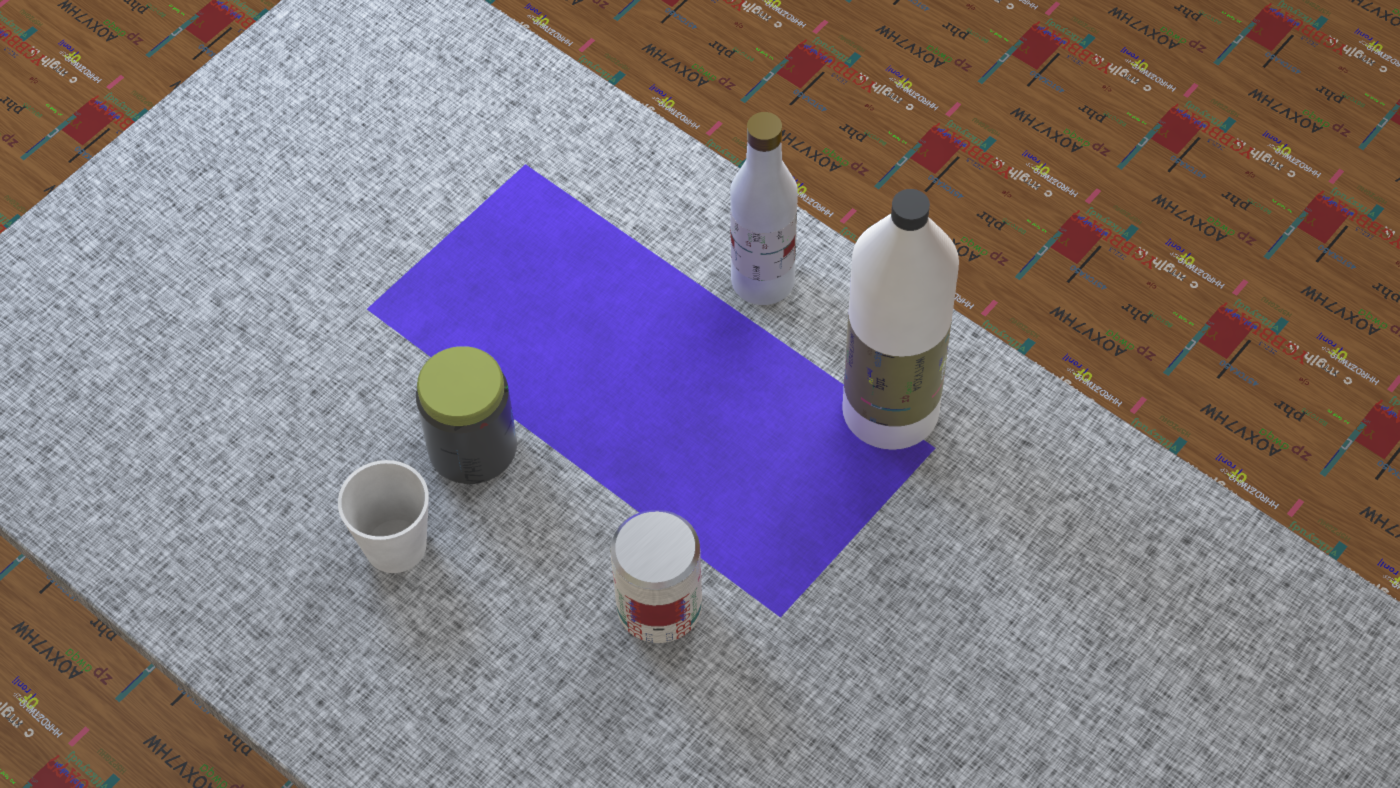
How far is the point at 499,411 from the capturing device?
2.036 metres

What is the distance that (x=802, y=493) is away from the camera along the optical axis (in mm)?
2098

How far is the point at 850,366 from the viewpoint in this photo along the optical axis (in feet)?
6.735

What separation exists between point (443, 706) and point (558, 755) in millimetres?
108

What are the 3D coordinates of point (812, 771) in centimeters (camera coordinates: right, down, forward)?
(9.3, 31.3, 196.0)

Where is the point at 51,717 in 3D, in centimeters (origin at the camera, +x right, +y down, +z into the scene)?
(-77.8, 38.8, 283.7)

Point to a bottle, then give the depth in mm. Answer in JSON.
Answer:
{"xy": [899, 325], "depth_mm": 1949}

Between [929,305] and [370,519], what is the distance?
20.81 inches

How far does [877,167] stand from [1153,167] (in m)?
0.378

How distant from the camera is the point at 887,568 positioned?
2057mm

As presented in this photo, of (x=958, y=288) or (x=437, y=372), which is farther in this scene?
(x=958, y=288)

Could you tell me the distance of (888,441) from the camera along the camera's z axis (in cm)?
210.9

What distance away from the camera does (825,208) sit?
10.540 feet

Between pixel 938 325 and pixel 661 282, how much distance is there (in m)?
0.348

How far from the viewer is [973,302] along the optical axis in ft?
10.262

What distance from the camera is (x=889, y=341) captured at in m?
1.972

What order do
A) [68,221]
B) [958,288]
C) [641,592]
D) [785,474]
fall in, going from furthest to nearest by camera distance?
[958,288], [68,221], [785,474], [641,592]

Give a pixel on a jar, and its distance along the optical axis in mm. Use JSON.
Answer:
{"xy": [466, 415], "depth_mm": 2013}

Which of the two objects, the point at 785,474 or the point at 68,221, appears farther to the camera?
the point at 68,221
